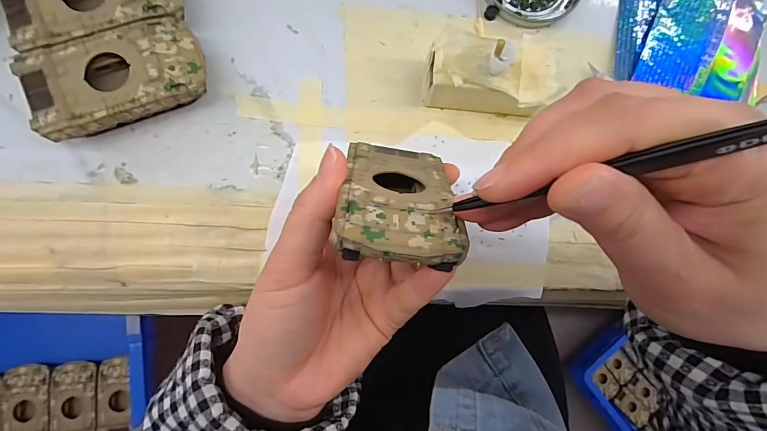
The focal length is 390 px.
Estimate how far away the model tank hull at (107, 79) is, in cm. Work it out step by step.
Edges: (26, 102), (203, 54)
Actual size ~ 11.2 cm
Apparent size = sqrt((203 - 26)**2 + (102 - 54)**2) = 183 px
Depth = focal length * actual size / apparent size = 390 * 11.2 / 183 = 23.9 cm
